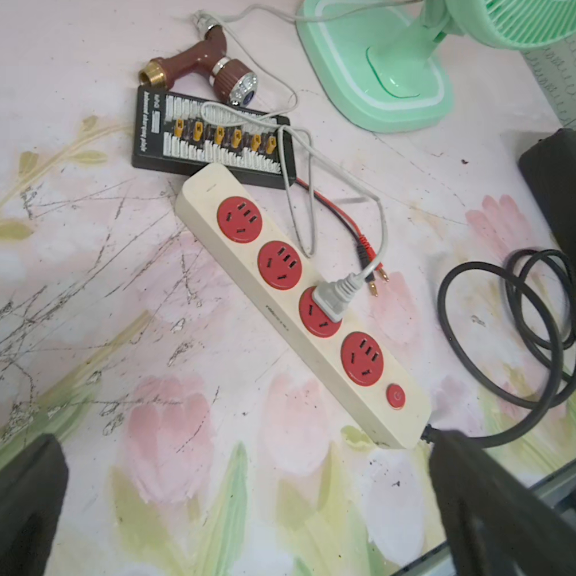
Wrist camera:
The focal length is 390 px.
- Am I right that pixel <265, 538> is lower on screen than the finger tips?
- Yes.
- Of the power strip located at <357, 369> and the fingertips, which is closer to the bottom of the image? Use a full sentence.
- The fingertips are nearer the bottom of the image than the power strip located at <357, 369>.
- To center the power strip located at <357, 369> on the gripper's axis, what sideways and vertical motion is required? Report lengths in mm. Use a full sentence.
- The in-plane displacement from the gripper axis to the power strip located at <357, 369> amounts to 80 millimetres right and 123 millimetres down.
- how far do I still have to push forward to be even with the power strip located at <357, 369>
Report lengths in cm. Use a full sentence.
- Along the gripper's pointing direction, the power strip located at <357, 369> lies ahead of the fingertips by 15.0 centimetres.
